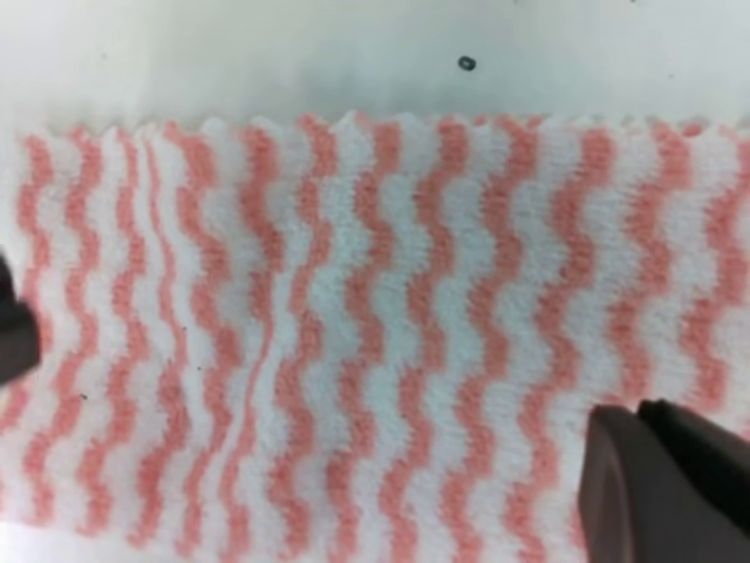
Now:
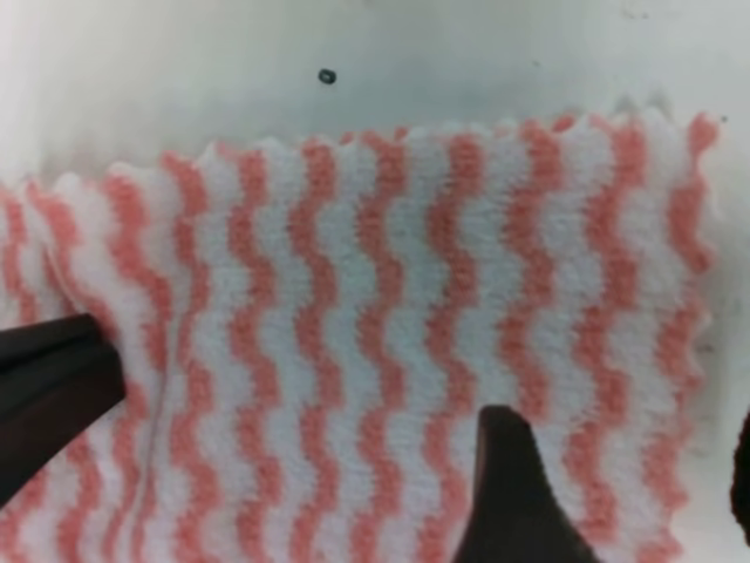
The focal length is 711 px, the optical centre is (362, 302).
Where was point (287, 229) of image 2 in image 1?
[414, 198]
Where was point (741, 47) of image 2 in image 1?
out of view
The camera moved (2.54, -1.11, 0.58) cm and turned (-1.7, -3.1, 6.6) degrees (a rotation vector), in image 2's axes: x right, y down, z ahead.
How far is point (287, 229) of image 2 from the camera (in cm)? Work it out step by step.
Match in image 1: (414, 198)
Lens distortion: small
With the camera's turn undone = (414, 198) rotated by (1.7, 3.1, -6.6) degrees = (439, 168)
Shift in x = 439 - 287 = 152 px
Pixels from centre = 439 - 362 = 77 px
Depth = (focal length * move right - pixels from centre * move ahead) / shift = (711 * 2.54 - 77 * 0.58) / 152 = (1805.94 - 44.66) / 152 = 1761.28 / 152 = 11.6 cm
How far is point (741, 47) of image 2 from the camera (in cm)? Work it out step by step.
Match in image 1: out of view, so can't triangulate
Depth by eye ≈ 11.3 cm
